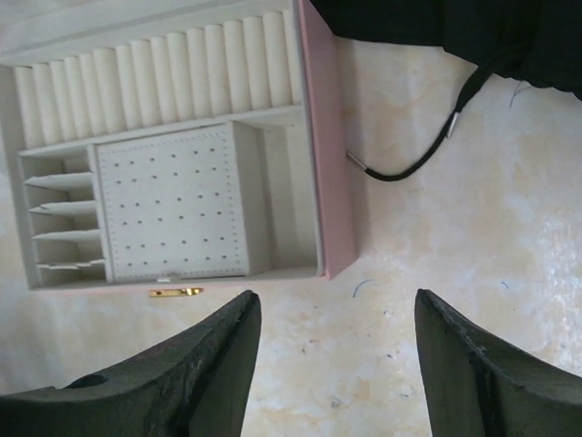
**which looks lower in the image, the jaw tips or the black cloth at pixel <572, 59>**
the jaw tips

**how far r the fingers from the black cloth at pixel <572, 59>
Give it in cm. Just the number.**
19.2

